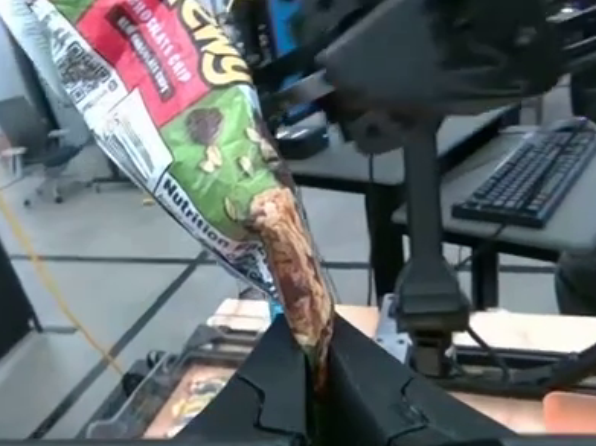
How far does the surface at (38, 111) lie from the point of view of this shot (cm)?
approx. 479.0 centimetres
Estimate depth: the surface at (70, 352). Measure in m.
approx. 2.315 metres
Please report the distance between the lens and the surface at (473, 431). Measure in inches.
approx. 2.3 inches
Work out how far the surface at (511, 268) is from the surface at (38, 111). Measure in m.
approx. 4.533 metres
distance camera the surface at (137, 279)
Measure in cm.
approx. 290.7 centimetres
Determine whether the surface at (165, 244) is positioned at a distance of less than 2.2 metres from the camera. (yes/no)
no
